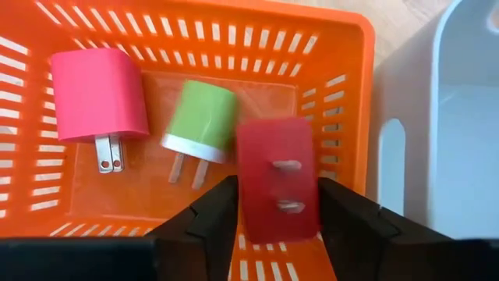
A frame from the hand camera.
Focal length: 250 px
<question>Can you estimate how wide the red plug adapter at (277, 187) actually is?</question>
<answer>About 1.1 inches.</answer>
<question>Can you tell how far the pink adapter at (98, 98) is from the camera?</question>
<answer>About 4.2 inches.</answer>
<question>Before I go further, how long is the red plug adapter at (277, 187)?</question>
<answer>About 1.7 inches.</answer>
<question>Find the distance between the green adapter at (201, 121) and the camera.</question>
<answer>About 4.5 inches.</answer>
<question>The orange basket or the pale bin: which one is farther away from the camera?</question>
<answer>The pale bin.</answer>
